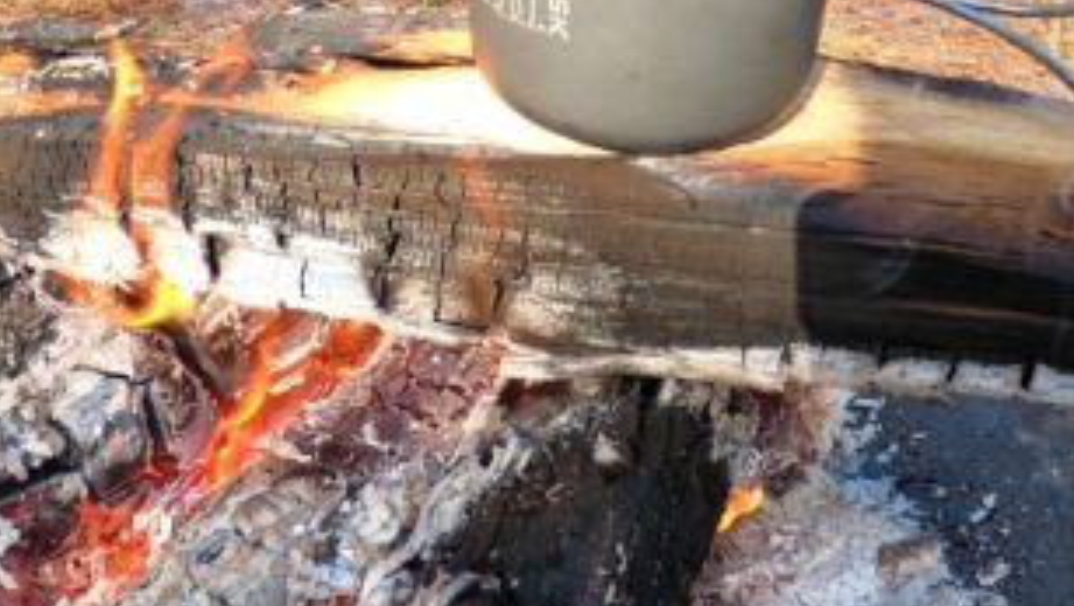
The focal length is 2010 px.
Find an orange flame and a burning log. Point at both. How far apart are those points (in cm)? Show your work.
Orange flame: at (148, 176), depth: about 60.3 cm
Burning log: at (617, 236), depth: about 57.1 cm
Offset across the image: about 13.9 cm
Depth offset = 60.3 - 57.1 = 3.2 cm
Distance = sqrt(offset across the image^2 + depth offset^2) = sqrt(13.9^2 + 3.2^2) = 14.3 cm
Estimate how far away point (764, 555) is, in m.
0.662
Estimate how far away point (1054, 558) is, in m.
0.658
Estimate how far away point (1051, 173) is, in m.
0.567
